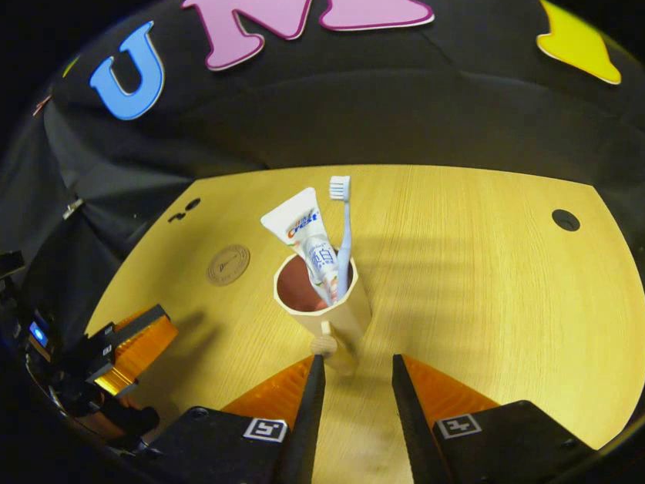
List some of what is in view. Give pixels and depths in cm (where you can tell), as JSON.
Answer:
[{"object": "cup", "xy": [320, 305]}, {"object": "table", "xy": [513, 289], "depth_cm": 22.1}, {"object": "toothpaste", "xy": [305, 236]}]

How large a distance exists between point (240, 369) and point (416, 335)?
218 millimetres

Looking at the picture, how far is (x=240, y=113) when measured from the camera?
41.1cm

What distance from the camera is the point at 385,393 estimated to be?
19.5 cm

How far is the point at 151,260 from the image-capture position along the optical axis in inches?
20.79

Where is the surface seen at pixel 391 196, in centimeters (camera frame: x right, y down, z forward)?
(11.4, -8.9, 40.0)

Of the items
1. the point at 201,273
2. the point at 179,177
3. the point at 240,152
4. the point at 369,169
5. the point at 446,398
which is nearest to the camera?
the point at 446,398

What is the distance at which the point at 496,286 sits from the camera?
0.765ft

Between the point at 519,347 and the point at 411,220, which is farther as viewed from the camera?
the point at 411,220

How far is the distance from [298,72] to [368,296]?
0.390m

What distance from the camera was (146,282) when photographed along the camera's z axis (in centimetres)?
46.7

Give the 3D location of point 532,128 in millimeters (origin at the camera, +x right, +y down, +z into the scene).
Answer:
(322, -213, 242)

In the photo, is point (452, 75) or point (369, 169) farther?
point (369, 169)

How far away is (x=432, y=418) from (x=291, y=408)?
0.059 meters

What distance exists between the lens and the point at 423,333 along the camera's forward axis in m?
0.229

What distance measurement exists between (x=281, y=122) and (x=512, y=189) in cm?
44.4

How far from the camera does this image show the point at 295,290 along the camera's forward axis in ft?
0.749

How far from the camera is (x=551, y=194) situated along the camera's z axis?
0.287 metres
